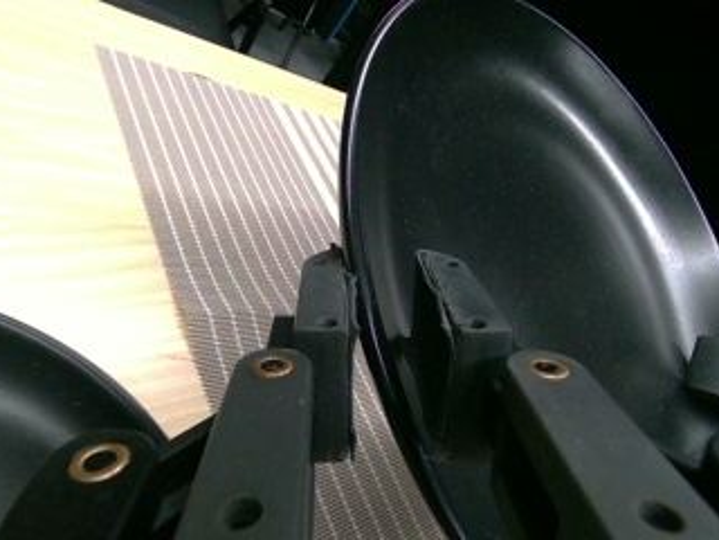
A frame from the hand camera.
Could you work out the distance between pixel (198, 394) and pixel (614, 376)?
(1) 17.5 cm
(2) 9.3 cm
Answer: 1
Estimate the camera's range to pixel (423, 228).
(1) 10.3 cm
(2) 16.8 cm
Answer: 2
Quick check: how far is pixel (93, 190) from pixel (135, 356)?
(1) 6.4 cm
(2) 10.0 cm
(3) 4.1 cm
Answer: 2
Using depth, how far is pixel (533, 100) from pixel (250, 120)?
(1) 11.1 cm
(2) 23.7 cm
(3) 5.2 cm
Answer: 2
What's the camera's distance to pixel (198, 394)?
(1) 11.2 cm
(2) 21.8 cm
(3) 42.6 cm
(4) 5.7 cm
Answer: 2
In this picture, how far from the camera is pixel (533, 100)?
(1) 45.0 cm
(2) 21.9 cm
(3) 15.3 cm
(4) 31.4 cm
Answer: 2
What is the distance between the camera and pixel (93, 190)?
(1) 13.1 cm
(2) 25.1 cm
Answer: 2
